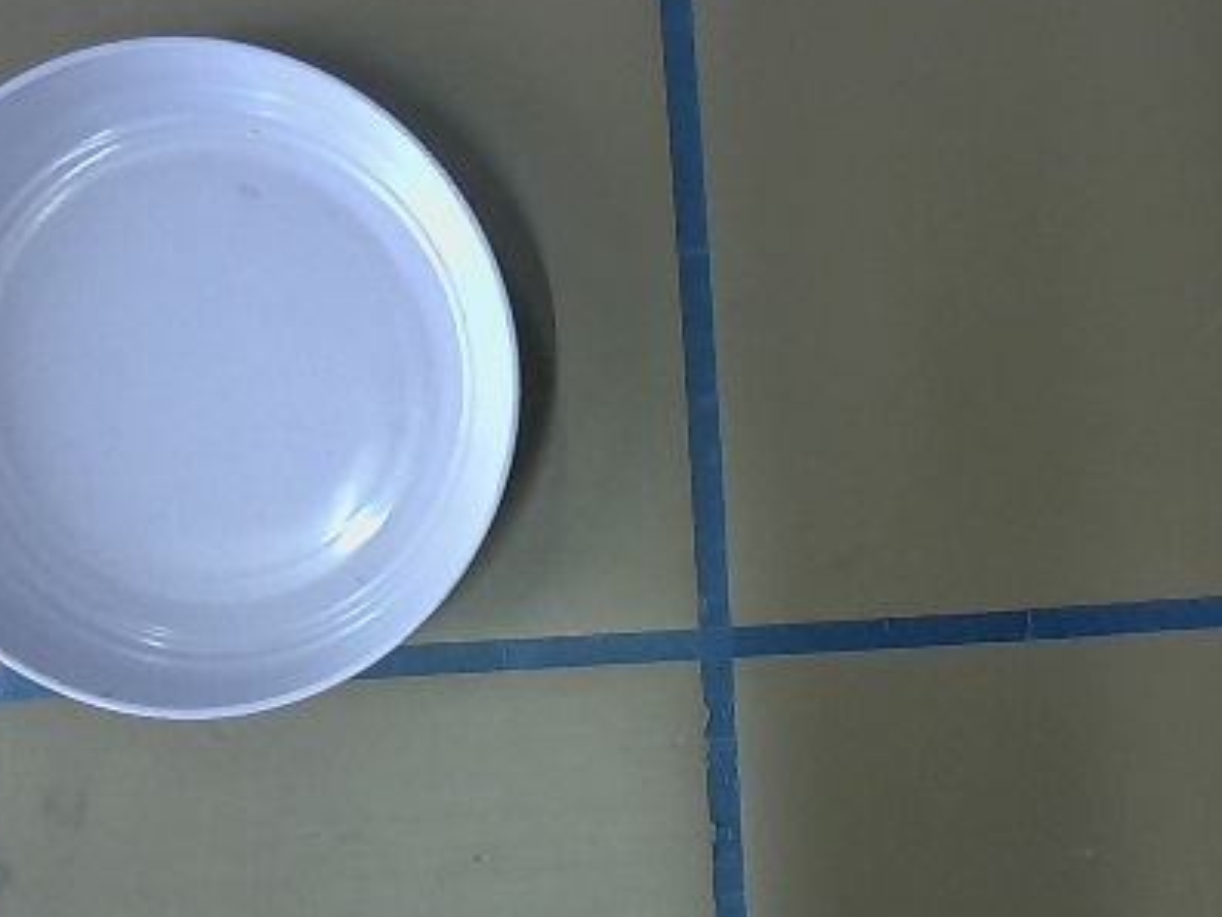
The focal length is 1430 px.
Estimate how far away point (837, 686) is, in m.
0.445
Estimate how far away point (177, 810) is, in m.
0.450
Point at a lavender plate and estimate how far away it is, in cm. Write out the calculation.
Location: (186, 378)
Edges: (182, 38), (182, 717)
Size in the image = 717 - 38 = 679 px
True size: about 19.8 cm
Distance = focal length * true size / size in the image = 1430 * 19.8 / 679 = 41.7 cm
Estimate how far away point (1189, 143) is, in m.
0.433
